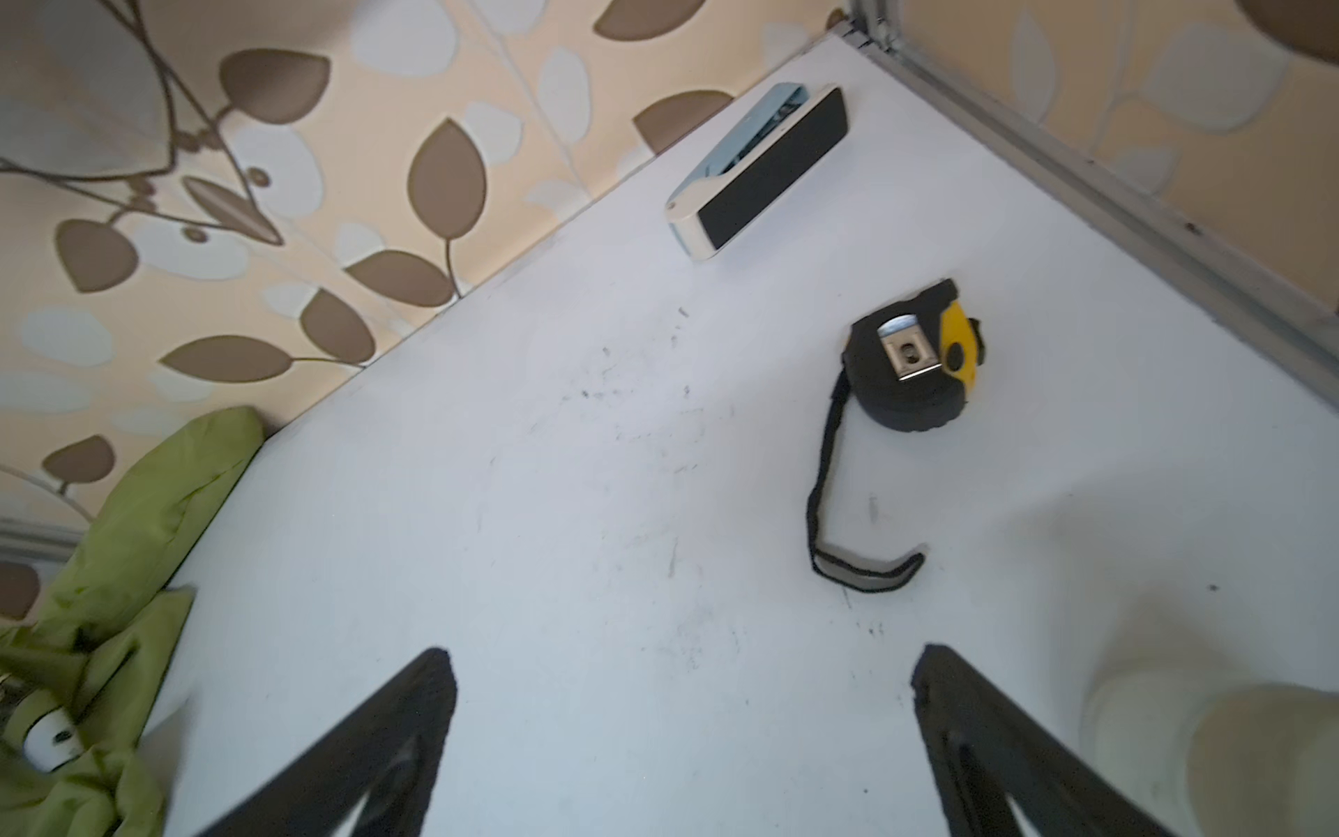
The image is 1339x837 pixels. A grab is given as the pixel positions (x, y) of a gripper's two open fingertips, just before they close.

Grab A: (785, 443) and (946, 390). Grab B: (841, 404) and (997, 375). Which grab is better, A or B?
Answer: B

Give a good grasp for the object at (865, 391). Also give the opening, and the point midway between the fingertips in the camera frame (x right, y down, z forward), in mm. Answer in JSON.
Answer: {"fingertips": [[836, 349], [997, 408]], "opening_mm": 86, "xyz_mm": [120, -16, 253]}

